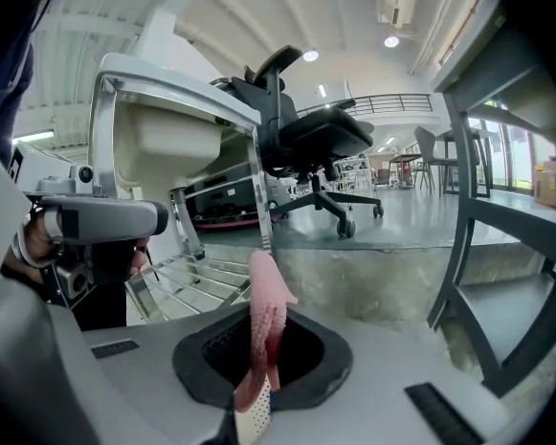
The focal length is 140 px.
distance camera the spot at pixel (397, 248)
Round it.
Looks like 36 centimetres.

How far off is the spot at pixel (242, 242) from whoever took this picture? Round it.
65 centimetres or so.

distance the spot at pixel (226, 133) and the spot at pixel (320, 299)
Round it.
It's about 69 centimetres.

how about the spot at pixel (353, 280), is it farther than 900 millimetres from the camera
no

